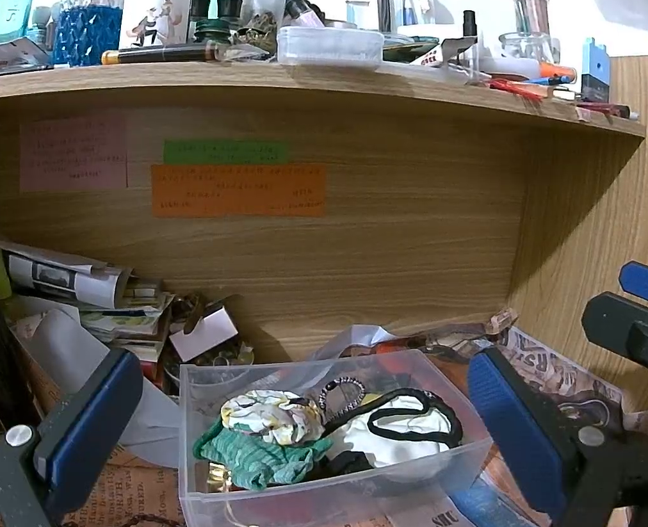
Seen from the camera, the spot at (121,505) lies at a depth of 263 millimetres.
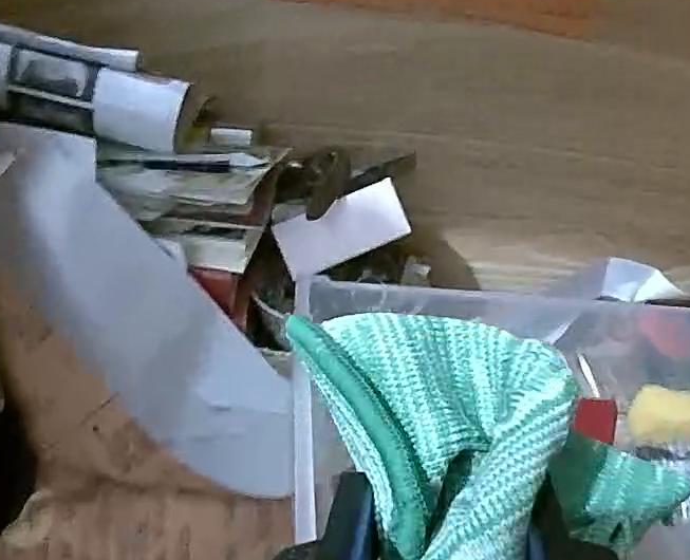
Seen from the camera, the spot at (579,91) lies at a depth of 392 millimetres.
